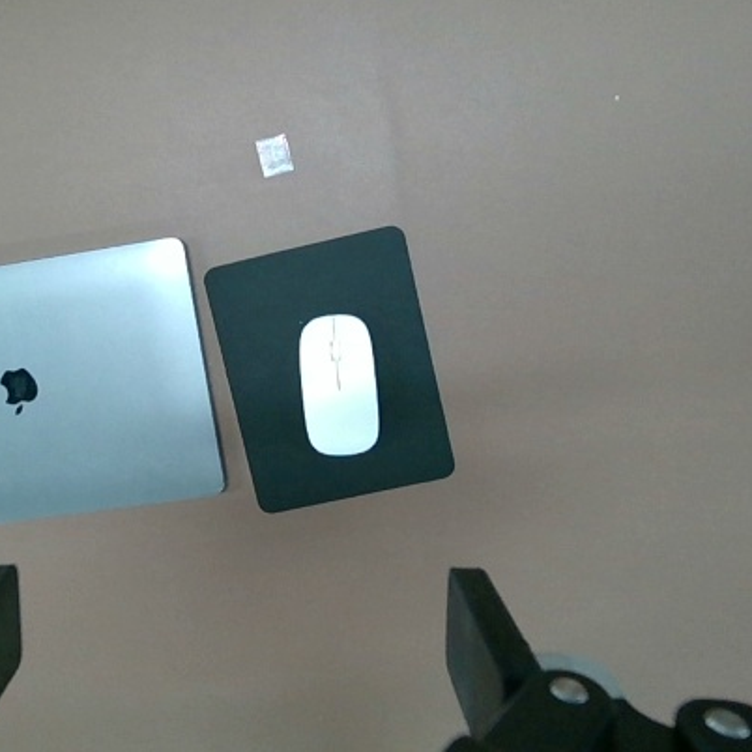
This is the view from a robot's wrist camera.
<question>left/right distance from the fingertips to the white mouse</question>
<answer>Right: 0.056 m</answer>
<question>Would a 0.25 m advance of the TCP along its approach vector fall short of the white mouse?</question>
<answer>Yes</answer>
